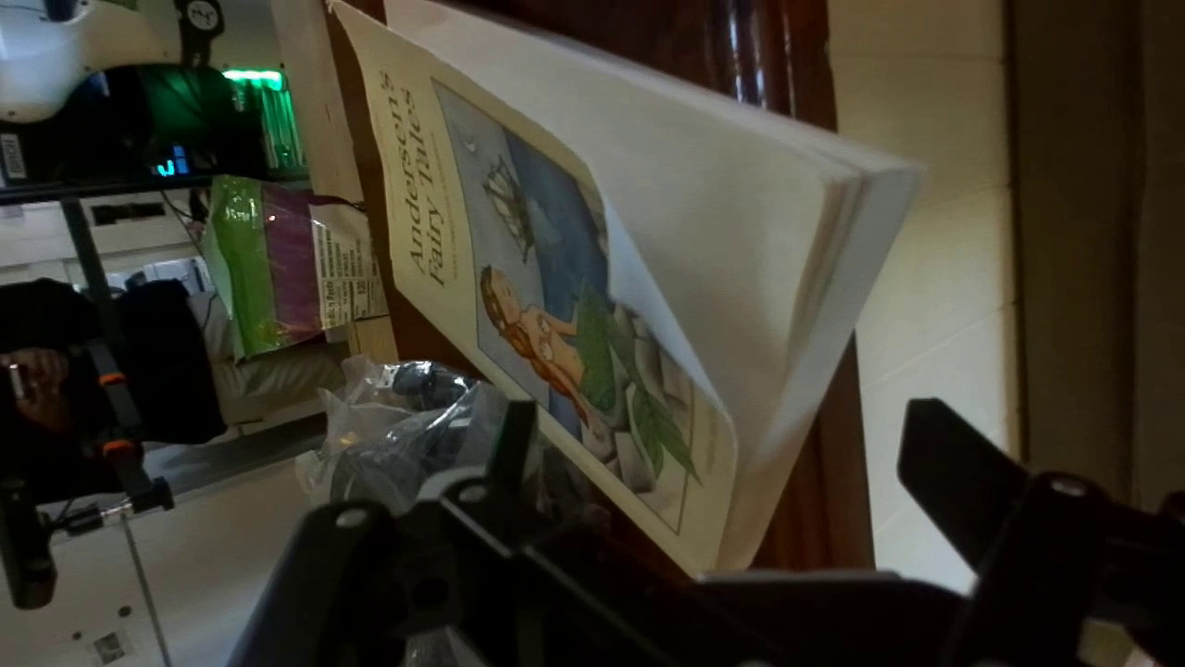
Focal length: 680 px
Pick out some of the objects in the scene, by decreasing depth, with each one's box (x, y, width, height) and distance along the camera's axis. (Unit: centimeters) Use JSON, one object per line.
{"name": "green and purple package", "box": [203, 176, 183, 183], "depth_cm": 46.4}
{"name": "clear plastic bag", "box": [296, 357, 312, 310], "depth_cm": 26.2}

